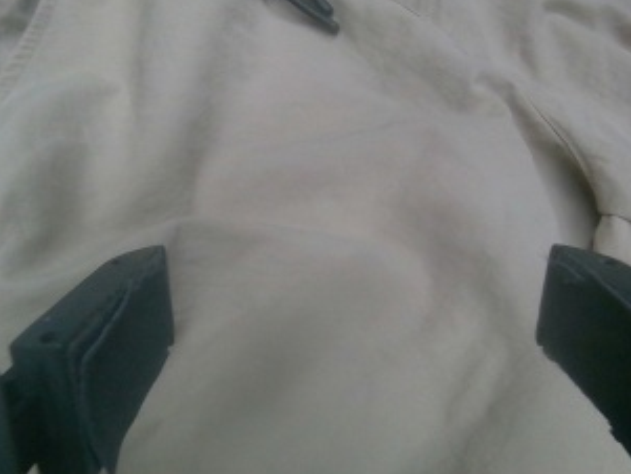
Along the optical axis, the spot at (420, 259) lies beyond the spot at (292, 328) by 0.025 meters.
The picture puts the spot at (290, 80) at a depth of 0.229 meters.
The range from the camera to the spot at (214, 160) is 0.193 meters.
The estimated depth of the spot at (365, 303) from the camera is 0.169 meters.
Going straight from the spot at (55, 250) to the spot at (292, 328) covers 0.089 meters.
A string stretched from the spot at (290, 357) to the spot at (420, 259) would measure 0.067 meters.
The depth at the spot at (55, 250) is 0.159 meters.
